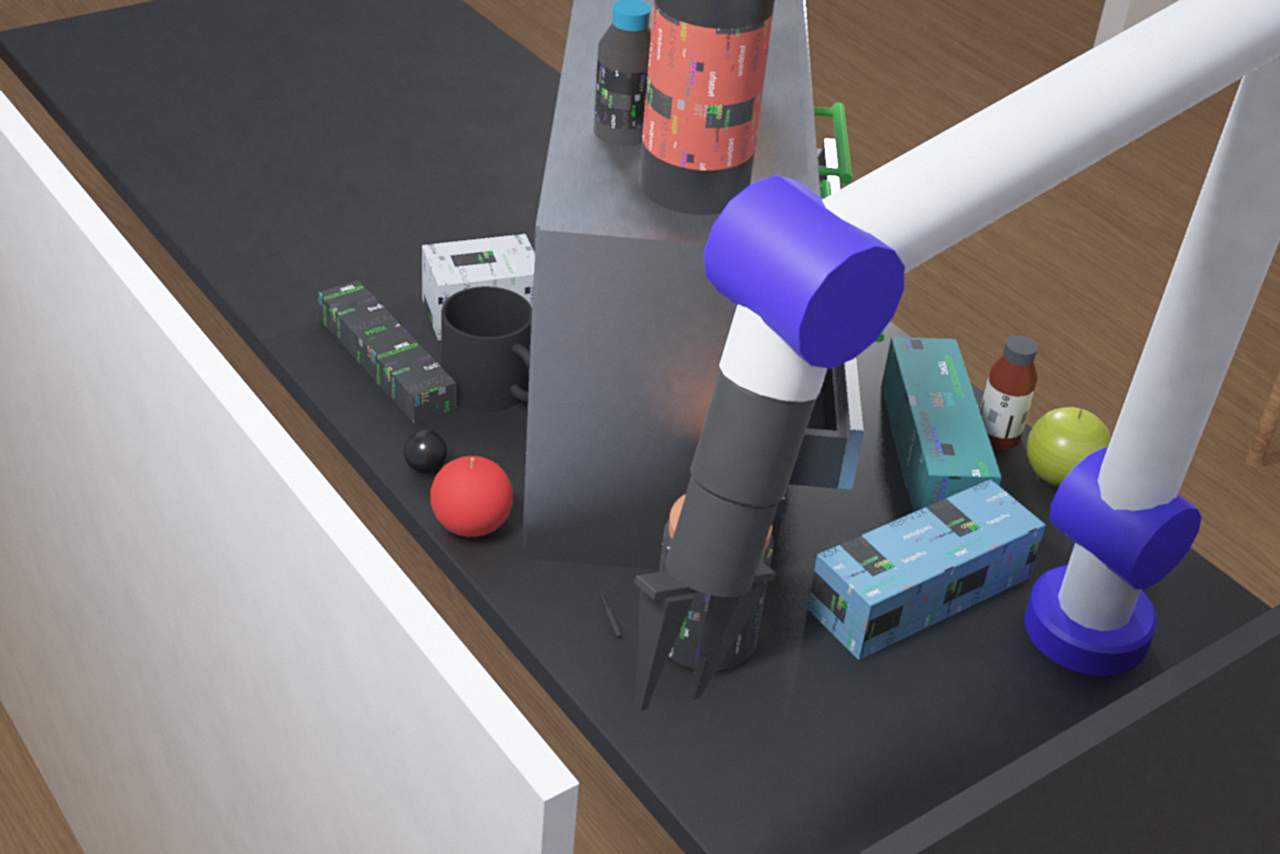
Depth of the bottle located at (x=1010, y=393) from the viewer?
It's about 1.6 m away.
Distance of the box located at (x=924, y=568) from the lens?
Roughly 1.4 m from the viewpoint.
Camera-to-point at (x=771, y=618) range?
1.4 m, roughly.
Camera distance of the point at (x=1180, y=474)?
It's roughly 1.3 m from the lens.
Let me know whether the point at (x=902, y=808) is farther from the camera than 2 m. (Y/N)
N
Tell me the distance from the camera to the point at (x=1212, y=191).
Close to 1.2 m.
